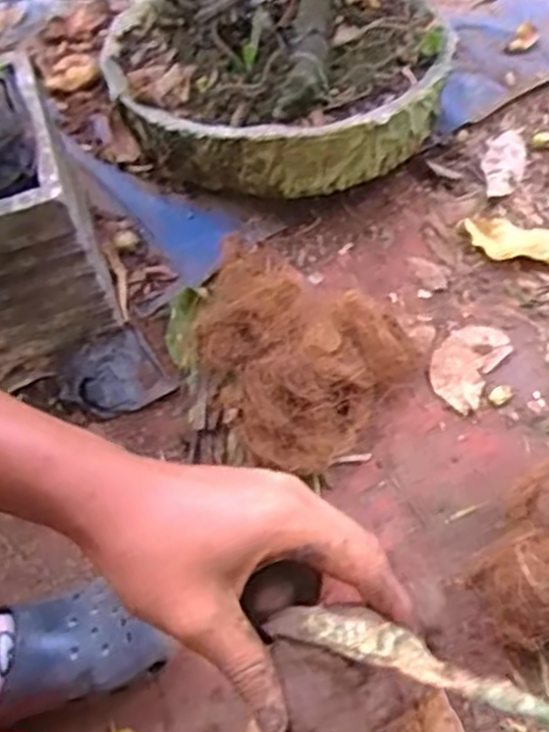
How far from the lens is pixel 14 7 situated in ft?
3.90

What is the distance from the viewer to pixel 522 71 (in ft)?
3.53

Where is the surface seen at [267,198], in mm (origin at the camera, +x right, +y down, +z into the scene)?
(-8, -201, 898)

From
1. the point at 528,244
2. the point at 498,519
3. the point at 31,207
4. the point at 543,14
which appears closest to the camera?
the point at 31,207

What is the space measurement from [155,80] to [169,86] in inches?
0.76

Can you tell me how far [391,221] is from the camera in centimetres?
96.2

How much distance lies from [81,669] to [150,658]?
6.2 centimetres

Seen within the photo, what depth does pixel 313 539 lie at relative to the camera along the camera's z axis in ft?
1.09

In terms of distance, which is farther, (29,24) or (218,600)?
(29,24)

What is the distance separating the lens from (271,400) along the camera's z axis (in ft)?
2.47

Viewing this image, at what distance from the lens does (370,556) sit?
34.1 cm

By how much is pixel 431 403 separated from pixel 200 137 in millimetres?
397

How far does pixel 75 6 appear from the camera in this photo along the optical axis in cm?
122.3

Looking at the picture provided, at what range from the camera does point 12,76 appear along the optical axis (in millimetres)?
734

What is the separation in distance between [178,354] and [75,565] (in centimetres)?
24.8

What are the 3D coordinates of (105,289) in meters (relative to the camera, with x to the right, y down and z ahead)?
(-0.178, -0.081, 0.803)

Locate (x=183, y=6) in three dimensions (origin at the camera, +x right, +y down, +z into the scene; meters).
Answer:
(-0.113, -0.449, 0.942)

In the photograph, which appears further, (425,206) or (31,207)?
(425,206)

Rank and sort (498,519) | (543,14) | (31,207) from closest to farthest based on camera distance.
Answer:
(31,207), (498,519), (543,14)

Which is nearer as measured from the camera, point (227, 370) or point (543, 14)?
point (227, 370)

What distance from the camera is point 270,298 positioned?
80.6 centimetres

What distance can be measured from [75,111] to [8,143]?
0.46 meters

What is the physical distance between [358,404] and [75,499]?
0.47 metres
